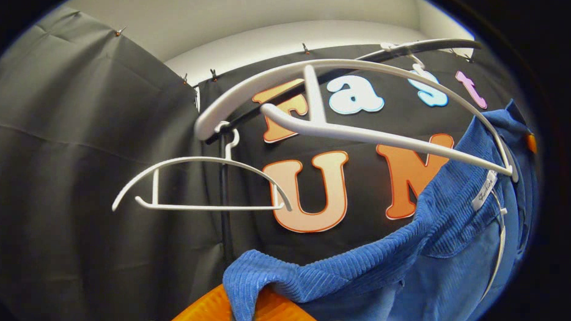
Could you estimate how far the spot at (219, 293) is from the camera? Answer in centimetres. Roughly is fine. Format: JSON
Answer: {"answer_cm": 9}
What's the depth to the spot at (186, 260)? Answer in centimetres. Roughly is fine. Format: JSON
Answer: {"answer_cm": 55}
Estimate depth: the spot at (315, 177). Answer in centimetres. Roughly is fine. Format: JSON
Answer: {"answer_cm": 71}
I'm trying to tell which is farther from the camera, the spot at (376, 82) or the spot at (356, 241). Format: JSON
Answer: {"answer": "spot at (376, 82)"}
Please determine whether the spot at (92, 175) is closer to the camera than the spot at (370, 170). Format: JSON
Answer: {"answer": true}
